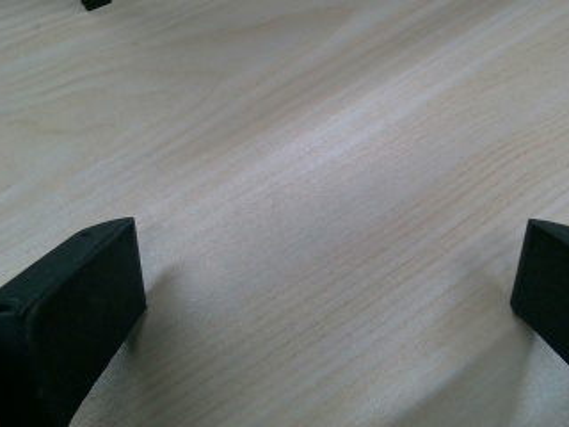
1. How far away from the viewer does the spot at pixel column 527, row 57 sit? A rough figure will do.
The depth is 6 in.
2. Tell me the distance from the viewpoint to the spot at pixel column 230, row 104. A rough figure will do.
That's 6 in.
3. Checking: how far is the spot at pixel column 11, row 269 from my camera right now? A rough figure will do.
5 in from the camera.
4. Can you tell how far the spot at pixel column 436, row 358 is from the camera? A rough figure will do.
The spot at pixel column 436, row 358 sits about 4 in away.
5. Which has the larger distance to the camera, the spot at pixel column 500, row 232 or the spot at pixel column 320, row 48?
The spot at pixel column 320, row 48 is the farther one.
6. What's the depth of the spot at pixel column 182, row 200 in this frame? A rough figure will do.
Depth: 5 in.
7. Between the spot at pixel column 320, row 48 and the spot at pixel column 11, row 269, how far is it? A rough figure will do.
Roughly 5 in in a straight line.
